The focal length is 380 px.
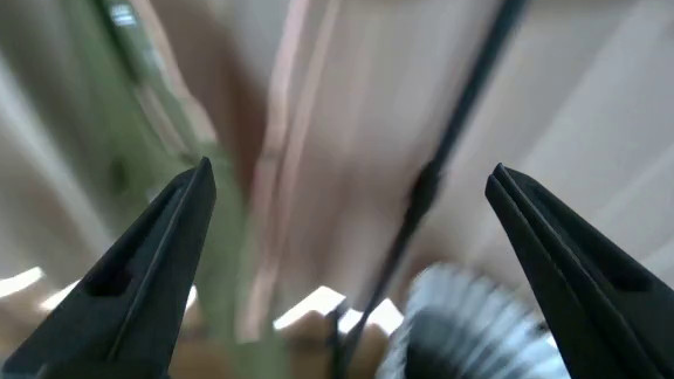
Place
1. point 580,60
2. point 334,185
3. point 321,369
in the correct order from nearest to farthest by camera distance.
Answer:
point 580,60 → point 334,185 → point 321,369

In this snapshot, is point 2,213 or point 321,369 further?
point 321,369

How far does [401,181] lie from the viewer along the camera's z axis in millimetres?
670

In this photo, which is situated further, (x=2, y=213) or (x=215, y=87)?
(x=2, y=213)

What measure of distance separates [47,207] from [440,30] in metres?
0.899

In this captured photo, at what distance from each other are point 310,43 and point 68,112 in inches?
14.05

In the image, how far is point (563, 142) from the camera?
0.607m

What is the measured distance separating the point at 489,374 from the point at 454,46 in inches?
29.17

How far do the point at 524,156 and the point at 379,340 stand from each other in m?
0.671

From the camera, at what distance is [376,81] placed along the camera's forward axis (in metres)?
0.524

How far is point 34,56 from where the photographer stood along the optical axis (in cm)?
45.2

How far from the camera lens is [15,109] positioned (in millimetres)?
449

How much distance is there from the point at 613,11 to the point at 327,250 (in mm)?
651

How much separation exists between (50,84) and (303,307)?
83.6 centimetres

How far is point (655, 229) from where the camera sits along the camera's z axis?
784mm

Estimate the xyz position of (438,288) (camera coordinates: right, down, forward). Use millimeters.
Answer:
(208, 205, 785)

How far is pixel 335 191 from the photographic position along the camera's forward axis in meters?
0.713

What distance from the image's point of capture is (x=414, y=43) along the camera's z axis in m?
0.479

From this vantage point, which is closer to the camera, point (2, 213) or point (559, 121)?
point (559, 121)

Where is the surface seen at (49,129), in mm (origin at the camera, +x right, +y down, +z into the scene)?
(-392, -82, 503)

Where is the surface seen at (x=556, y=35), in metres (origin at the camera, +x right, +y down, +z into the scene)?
(0.265, -0.186, 0.467)

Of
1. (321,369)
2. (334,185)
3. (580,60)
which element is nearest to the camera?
(580,60)

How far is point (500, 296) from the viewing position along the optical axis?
0.771 meters
